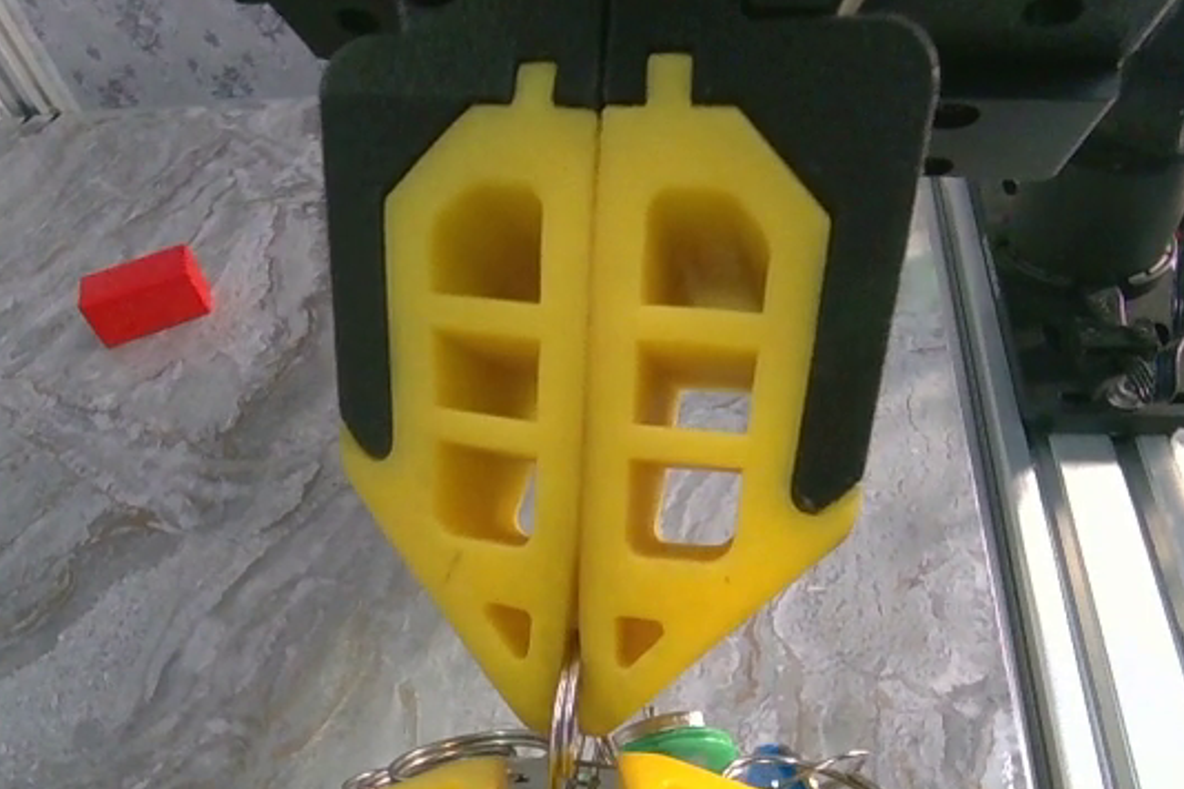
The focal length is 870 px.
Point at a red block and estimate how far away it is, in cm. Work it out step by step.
Position in the image: (151, 293)
Opposite edges: (85, 316), (202, 275)
Apparent size = √((202 - 85)² + (316 - 275)²) = 124 px
True size ≈ 6.4 cm
Depth = focal length × true size / apparent size = 870 × 6.4 / 124 = 44.9 cm
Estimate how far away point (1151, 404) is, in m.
0.324
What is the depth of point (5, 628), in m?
0.356
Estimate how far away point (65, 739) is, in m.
0.317
